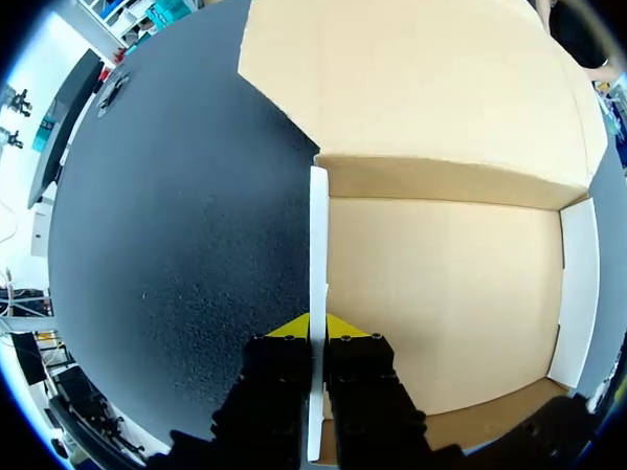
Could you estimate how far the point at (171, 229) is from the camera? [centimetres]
roughly 13.0 cm
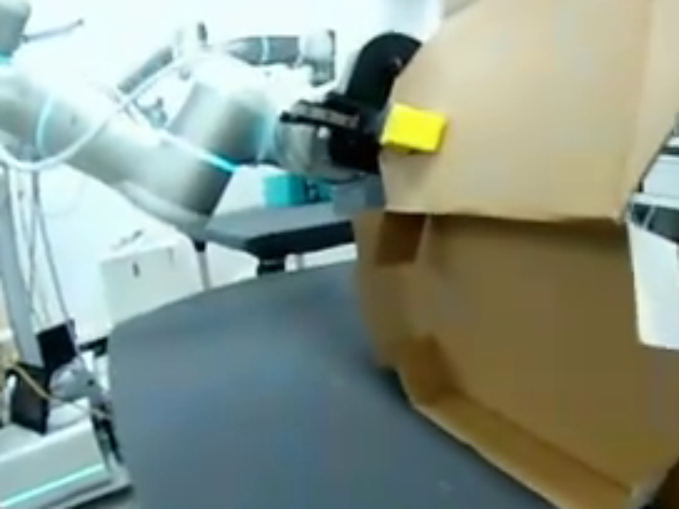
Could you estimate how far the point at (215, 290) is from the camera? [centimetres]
roughly 84.1 cm
